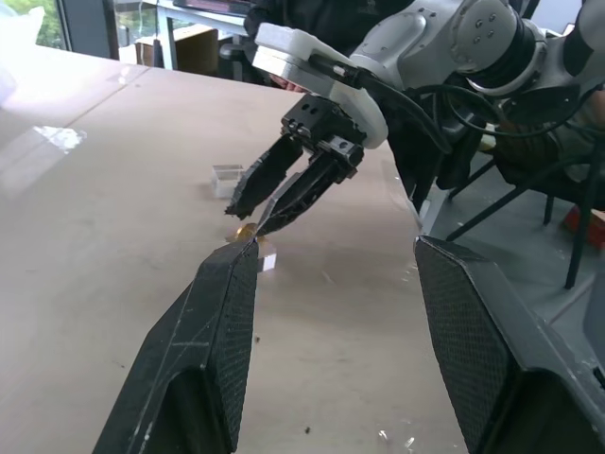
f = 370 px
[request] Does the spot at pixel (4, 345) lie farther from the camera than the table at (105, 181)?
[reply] nope
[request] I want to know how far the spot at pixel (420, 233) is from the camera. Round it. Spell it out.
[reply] thirteen inches
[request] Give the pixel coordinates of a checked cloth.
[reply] checked cloth not visible
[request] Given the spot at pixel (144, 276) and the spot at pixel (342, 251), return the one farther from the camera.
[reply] the spot at pixel (342, 251)
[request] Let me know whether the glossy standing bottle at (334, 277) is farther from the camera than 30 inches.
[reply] glossy standing bottle not found
